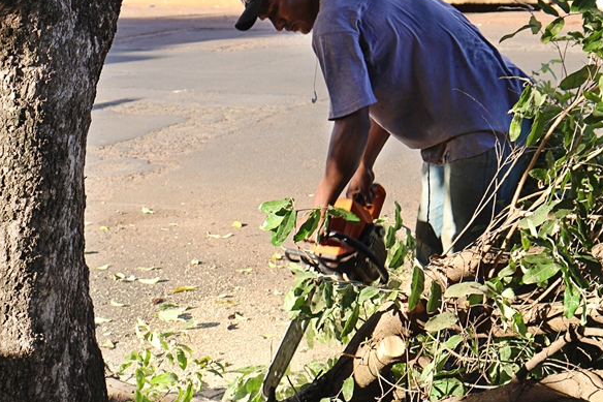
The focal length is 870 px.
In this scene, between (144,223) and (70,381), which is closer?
(70,381)

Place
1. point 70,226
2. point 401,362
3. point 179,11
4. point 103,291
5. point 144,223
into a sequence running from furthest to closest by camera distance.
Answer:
point 179,11
point 144,223
point 103,291
point 401,362
point 70,226

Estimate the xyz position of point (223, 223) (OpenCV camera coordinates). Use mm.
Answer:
(-549, 160, 6139)

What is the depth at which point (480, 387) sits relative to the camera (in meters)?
2.53

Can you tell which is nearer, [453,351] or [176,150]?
[453,351]

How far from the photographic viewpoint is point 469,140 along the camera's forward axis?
3360 millimetres

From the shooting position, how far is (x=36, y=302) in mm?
2277

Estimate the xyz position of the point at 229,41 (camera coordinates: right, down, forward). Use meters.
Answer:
(-1.14, -2.53, 13.87)

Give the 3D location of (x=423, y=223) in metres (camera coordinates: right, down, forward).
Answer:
(0.53, 0.10, 3.73)

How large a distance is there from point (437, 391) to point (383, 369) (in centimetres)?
19

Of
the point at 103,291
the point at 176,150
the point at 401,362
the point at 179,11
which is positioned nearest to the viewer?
the point at 401,362

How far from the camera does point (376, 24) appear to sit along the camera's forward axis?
3.23 meters

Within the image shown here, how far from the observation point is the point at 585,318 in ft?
7.70

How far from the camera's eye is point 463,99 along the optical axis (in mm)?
3330

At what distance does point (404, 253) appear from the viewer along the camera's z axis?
305cm

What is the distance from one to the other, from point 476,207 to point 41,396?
1878mm

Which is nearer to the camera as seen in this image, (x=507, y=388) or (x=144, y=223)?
(x=507, y=388)

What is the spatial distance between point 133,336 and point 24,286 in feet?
7.51

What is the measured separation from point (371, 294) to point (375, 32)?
1089 mm

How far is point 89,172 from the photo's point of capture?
7.36 metres

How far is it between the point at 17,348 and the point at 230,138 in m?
6.05

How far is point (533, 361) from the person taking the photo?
248 centimetres

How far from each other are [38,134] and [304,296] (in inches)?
38.4
